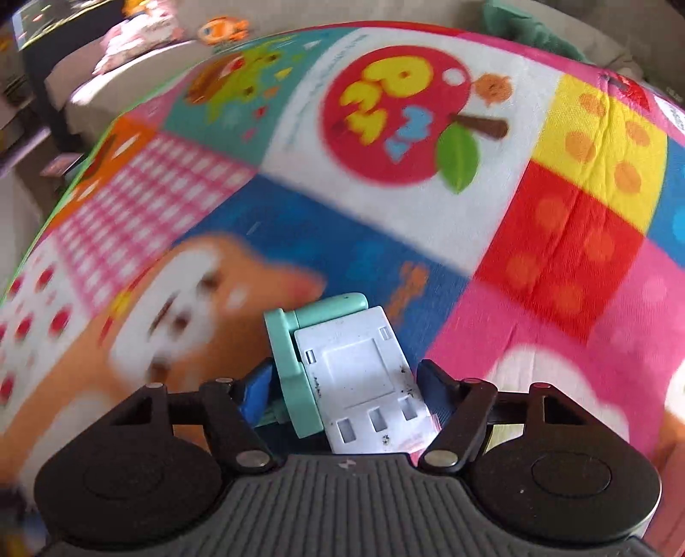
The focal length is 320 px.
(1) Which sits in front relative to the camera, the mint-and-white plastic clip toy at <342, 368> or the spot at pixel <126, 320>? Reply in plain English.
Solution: From the camera's viewpoint, the closer of the mint-and-white plastic clip toy at <342, 368> and the spot at pixel <126, 320> is the mint-and-white plastic clip toy at <342, 368>.
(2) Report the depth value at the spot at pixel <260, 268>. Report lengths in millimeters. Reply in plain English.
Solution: The camera sees the spot at pixel <260, 268> at a depth of 205 millimeters.
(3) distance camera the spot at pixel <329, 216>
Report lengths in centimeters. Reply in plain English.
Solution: Relative to the camera, the spot at pixel <329, 216> sits at a depth of 23.3 centimeters.
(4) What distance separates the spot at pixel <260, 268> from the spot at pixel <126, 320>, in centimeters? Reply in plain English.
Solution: The straight-line distance between the spot at pixel <260, 268> and the spot at pixel <126, 320> is 10.5 centimeters.
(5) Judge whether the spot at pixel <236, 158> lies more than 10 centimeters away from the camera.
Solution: Yes.
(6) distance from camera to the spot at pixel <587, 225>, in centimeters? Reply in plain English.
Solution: The estimated depth of the spot at pixel <587, 225> from the camera is 16.5 centimeters.
